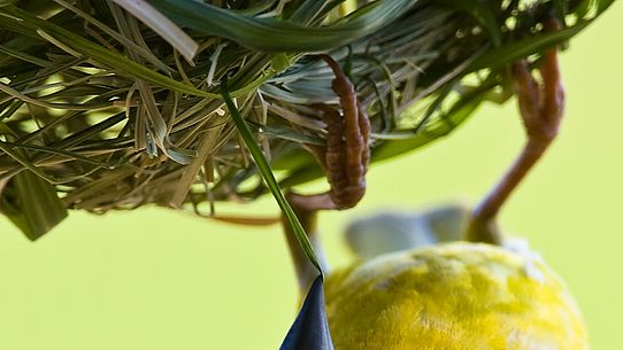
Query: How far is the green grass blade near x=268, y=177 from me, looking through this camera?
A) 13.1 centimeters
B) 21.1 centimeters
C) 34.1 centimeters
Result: B)
